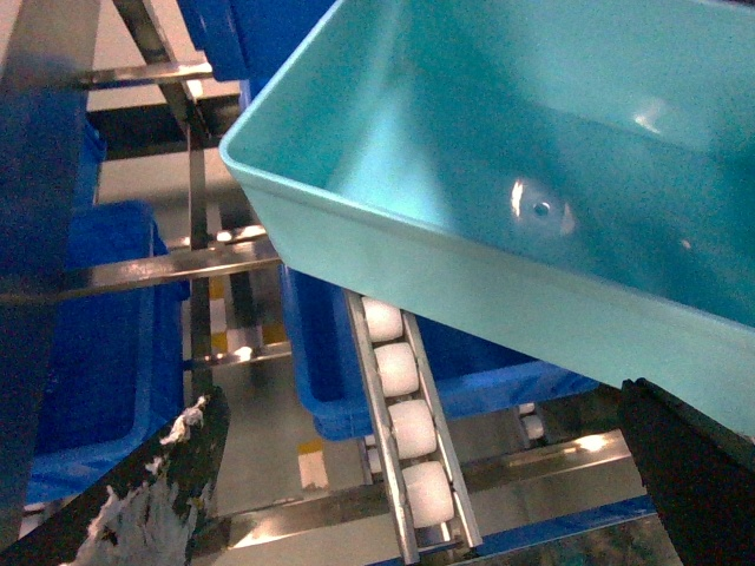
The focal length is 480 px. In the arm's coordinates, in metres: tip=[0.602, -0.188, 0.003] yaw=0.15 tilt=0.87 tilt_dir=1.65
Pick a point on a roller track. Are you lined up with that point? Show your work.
Roller track: pixel (407, 438)
Going straight down, the gripper lands at: (384, 432)
Offset right in the image ≈ 0.012 m
Offset up in the image ≈ -0.003 m
Image right, in the arm's axes = (cos(yaw), sin(yaw)) = (cos(0.15), sin(0.15)) = (0.989, 0.149)
Image up, in the arm's axes = (-sin(yaw), cos(yaw)) = (-0.149, 0.989)
Move = offset right × image right + offset up × image up = 0.012 × (0.989, 0.149) + (-0.003) × (-0.149, 0.989) = (0.012, -0.001) m
Target = tip + move = (0.602, -0.188) + (0.012, -0.001) = (0.614, -0.189) m
Length of the move = √(0.012² + (-0.001)²) = 0.012 m
Lined up (within 0.02 m)? 0.012 < 0.02, so yes
